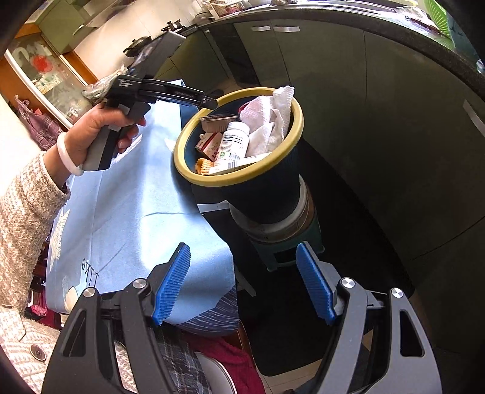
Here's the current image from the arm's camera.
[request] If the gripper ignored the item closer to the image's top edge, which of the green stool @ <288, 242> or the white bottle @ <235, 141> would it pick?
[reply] the green stool
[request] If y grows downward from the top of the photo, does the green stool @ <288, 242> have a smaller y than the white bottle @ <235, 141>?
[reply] no
